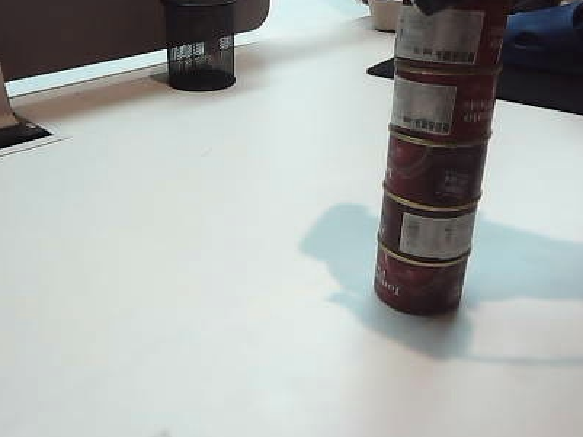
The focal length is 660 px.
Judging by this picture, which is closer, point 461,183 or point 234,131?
point 461,183

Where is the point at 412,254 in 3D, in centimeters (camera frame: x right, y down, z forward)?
(6.7, 2.0, 37.8)

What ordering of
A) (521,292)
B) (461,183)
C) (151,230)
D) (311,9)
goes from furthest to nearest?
1. (311,9)
2. (151,230)
3. (521,292)
4. (461,183)

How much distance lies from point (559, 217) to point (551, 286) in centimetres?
10.0

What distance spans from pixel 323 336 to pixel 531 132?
0.390 meters

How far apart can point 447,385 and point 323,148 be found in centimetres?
31.7

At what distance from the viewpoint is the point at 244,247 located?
0.458m

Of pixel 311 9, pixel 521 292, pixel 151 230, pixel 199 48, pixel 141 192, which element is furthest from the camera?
pixel 311 9

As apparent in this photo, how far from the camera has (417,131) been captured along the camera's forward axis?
0.344 m

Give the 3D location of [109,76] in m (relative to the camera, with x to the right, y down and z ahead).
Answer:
(-0.227, -0.179, 0.810)

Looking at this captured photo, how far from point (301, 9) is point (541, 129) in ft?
2.081

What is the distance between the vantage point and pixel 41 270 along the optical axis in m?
0.425

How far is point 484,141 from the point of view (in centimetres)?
35.1

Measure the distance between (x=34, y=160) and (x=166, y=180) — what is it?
132mm

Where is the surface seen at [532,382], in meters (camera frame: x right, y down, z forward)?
(0.123, 0.084, 0.351)

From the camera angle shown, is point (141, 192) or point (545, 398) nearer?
point (545, 398)

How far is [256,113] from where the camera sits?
2.292 ft

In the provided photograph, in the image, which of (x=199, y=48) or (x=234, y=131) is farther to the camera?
(x=199, y=48)

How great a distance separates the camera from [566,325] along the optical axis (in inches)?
15.49

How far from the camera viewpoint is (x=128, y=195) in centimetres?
52.4

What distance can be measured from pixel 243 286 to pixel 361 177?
188 mm

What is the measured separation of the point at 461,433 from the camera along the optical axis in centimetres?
31.8

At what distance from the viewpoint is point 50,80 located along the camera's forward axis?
0.793m
